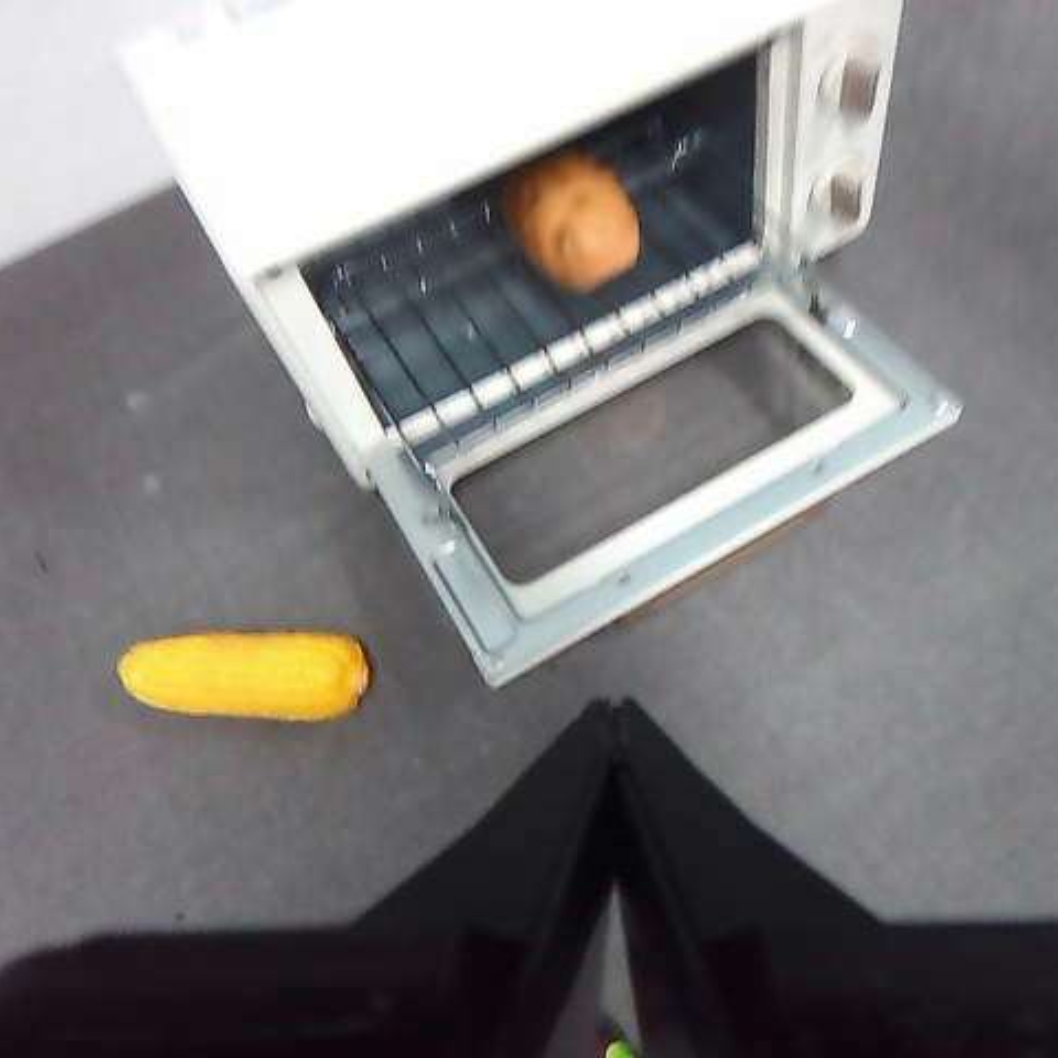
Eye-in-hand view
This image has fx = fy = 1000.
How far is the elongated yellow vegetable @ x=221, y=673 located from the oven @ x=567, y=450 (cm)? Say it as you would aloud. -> twenty-three centimetres
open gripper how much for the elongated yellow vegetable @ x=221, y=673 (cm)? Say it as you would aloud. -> four centimetres
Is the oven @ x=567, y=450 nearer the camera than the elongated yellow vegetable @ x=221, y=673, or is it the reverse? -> the elongated yellow vegetable
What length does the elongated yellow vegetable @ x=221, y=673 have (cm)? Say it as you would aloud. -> thirteen centimetres
